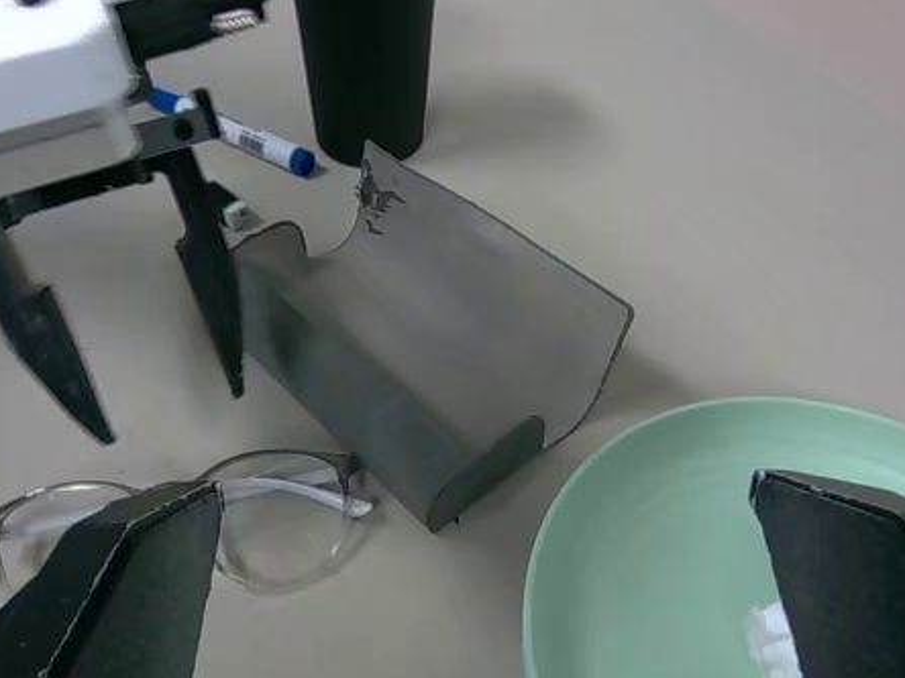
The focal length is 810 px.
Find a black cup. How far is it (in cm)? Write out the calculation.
Location: (367, 35)
Edge pixels: (302, 48), (431, 48)
Size in the image = 431 - 302 = 129 px
Actual size: about 5.9 cm
Depth = focal length * actual size / size in the image = 810 * 5.9 / 129 = 37.0 cm
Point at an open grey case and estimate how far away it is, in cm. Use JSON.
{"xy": [418, 369], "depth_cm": 31.8}
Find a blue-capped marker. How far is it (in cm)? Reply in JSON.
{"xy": [243, 137], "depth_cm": 41.4}
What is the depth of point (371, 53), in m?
0.355
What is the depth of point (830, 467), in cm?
28.3
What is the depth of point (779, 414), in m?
0.282
